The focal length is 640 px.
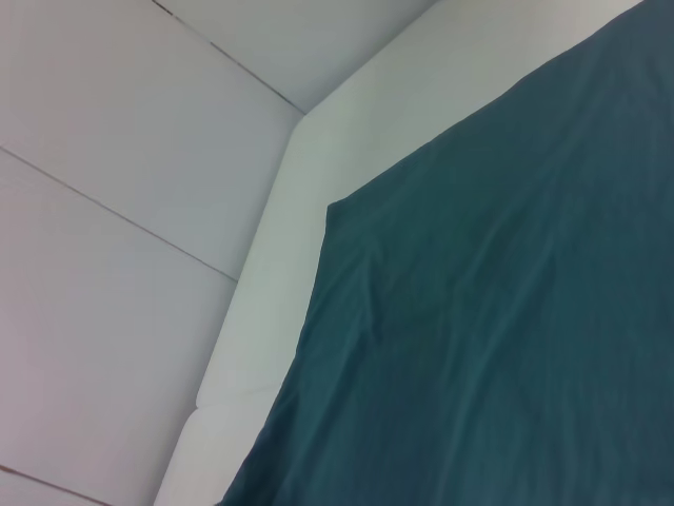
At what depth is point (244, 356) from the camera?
34.54 inches

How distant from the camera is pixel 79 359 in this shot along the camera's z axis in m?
0.895

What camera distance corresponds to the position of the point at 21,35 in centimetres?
97.5

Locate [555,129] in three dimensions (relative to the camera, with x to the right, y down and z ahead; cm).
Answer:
(19.0, -11.3, 57.6)

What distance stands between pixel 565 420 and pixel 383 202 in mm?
413

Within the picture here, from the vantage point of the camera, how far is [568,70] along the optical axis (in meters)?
0.607

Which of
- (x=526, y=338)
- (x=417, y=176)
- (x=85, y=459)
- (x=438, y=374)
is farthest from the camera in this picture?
(x=85, y=459)

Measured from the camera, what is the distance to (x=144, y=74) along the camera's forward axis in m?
1.080

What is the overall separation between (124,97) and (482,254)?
0.728 metres

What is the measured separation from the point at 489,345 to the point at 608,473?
5.81 inches

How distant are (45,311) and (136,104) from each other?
374 millimetres

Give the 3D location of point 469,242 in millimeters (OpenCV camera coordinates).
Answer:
(117, -12, 592)

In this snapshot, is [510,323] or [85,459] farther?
[85,459]

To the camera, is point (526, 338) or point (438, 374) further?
point (438, 374)

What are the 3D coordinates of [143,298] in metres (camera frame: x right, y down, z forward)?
(-0.303, 0.065, 0.974)

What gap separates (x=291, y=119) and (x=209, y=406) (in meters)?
0.597

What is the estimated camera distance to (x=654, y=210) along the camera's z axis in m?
0.440

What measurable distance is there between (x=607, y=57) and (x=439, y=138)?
0.706ft

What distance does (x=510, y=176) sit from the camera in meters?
0.594

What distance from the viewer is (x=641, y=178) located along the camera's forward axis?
1.521 ft

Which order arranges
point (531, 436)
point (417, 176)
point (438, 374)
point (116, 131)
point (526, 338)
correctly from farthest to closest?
point (116, 131) > point (417, 176) > point (438, 374) > point (526, 338) > point (531, 436)

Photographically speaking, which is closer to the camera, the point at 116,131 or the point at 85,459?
the point at 85,459

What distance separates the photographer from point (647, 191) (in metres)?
0.454
